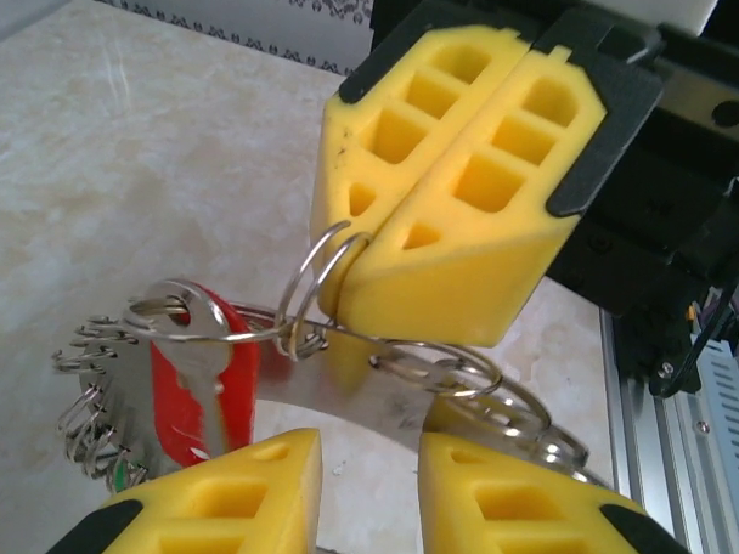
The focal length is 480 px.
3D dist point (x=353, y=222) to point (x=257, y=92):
55.5 cm.
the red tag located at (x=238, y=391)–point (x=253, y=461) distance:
2.7 cm.
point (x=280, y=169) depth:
49.4 cm.
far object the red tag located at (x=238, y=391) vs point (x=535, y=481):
The red tag located at (x=238, y=391).
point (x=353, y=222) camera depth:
7.8 cm.
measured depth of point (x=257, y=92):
57.3 cm.
